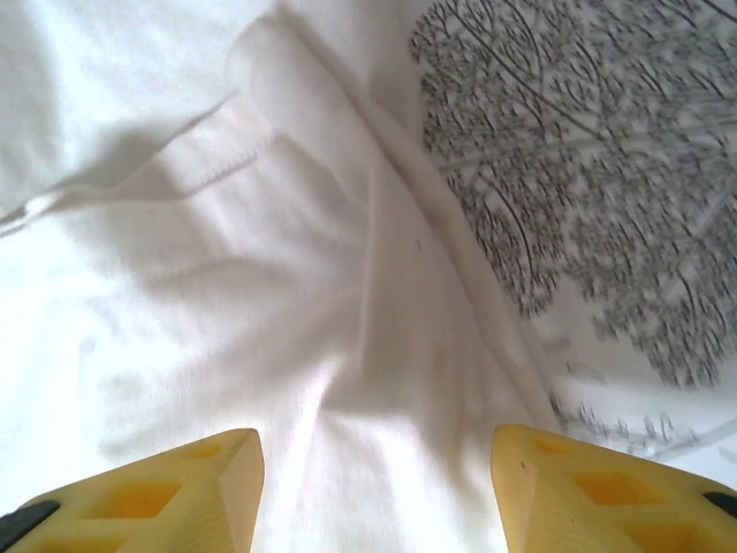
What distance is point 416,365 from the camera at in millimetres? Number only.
106
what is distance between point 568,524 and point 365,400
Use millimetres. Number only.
54
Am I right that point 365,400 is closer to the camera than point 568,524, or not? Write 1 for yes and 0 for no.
0
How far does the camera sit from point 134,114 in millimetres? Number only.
127
